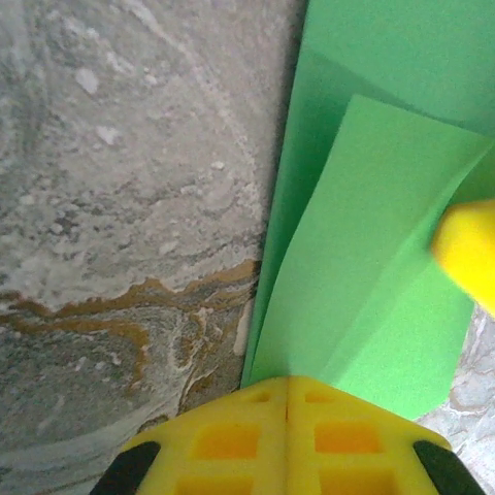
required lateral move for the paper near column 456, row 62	right
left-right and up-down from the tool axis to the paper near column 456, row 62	right 4.0 cm and up 7.0 cm
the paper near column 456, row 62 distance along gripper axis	3.6 cm
